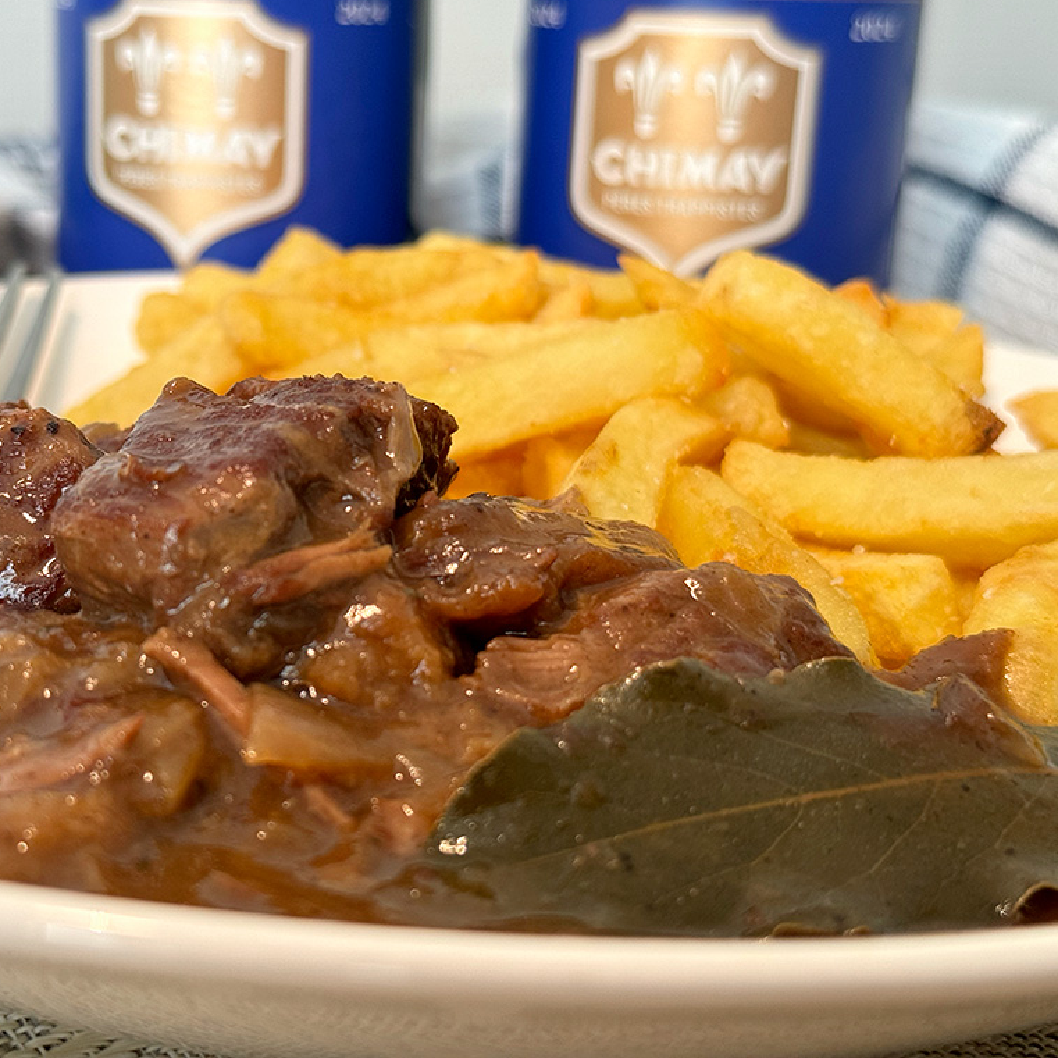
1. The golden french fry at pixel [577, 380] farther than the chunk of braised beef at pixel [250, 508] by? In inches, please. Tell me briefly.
2.8in farther.
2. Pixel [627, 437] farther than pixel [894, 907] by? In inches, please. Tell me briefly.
3.0in farther.
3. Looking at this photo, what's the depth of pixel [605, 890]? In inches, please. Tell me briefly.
9.9in from the camera.
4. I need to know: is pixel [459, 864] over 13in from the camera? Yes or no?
no
